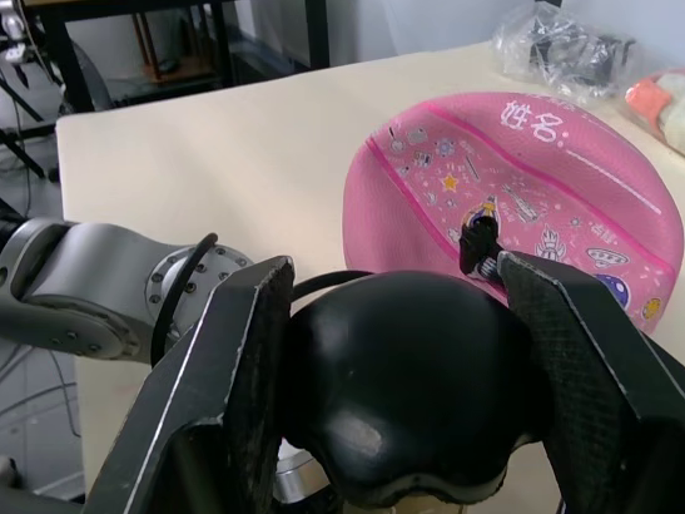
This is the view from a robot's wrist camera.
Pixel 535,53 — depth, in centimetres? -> Maybe 66.0cm.
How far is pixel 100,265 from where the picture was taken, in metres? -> About 0.220m.
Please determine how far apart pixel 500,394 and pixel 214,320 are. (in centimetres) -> Somewhere around 4.2cm.
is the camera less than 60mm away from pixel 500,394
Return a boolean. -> false
